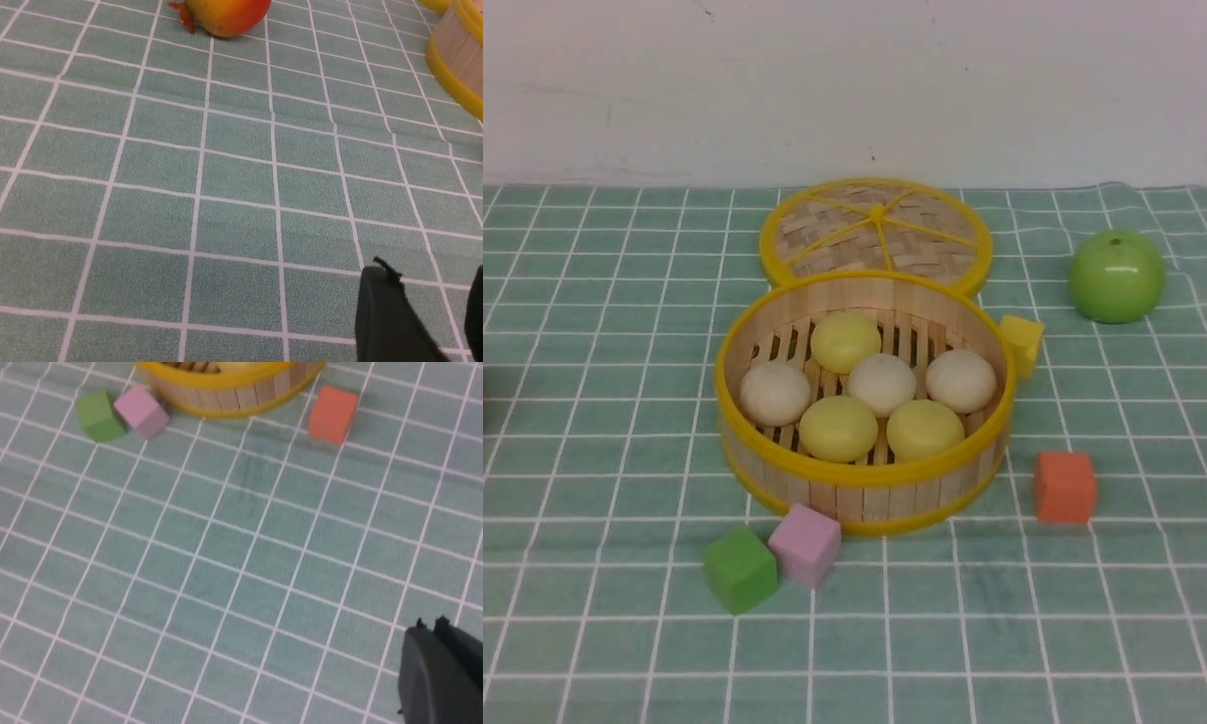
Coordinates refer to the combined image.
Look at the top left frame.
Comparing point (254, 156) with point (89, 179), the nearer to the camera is point (89, 179).
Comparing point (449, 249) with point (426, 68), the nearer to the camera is point (449, 249).
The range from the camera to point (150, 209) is 24.4 centimeters.
